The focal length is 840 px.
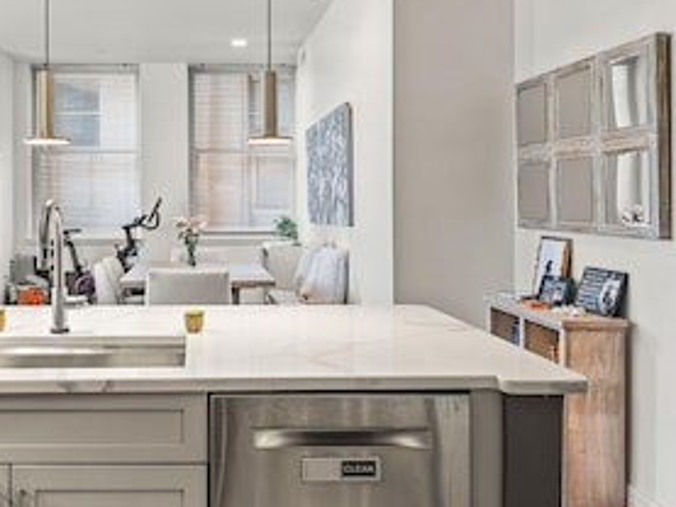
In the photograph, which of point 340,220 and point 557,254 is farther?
point 340,220

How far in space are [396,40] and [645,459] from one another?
7.82 feet

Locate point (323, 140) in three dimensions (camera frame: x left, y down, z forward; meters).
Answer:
(0.13, -0.91, 6.70)

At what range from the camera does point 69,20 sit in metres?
6.46

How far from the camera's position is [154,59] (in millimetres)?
8274

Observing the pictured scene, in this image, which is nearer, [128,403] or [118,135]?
[128,403]

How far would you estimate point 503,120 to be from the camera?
4842 mm

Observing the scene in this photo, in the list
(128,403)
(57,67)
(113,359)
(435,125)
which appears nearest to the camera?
(128,403)

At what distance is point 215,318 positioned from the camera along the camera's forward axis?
8.84 feet

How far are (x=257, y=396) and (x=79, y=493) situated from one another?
458 millimetres

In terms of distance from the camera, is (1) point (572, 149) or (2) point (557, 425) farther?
(1) point (572, 149)

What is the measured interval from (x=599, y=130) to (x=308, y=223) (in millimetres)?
4224

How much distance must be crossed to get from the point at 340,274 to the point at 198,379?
4.02 meters

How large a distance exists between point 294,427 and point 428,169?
298 cm

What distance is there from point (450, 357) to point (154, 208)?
6.71 m

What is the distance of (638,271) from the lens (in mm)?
3730

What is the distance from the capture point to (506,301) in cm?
432

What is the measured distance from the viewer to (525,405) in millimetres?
2033

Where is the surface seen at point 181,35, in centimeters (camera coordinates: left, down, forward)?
(138, -194, 720)

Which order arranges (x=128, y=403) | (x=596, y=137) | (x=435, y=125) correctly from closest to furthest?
(x=128, y=403)
(x=596, y=137)
(x=435, y=125)

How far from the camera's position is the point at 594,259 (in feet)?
13.3

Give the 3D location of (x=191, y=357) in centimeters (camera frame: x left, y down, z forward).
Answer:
(38, 26, 212)

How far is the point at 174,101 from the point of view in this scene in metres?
8.56
